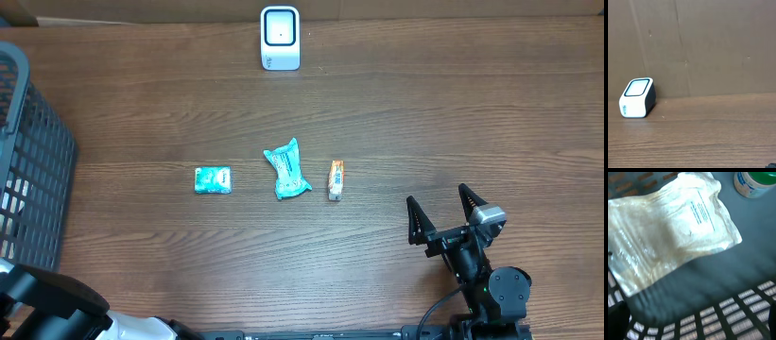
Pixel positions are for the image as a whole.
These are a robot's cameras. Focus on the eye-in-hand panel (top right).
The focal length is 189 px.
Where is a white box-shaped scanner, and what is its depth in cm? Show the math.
Position in the image: (637, 96)
Edges: (620, 98), (655, 98)
Size in pixels = 655 − 620 = 35 px
Real size ≈ 11.4 cm
Depth = focal length × real size / size in pixels = 189 × 11.4 / 35 = 61.6 cm
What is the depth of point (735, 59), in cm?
55.9
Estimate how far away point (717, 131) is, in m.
0.439
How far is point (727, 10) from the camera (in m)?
0.507
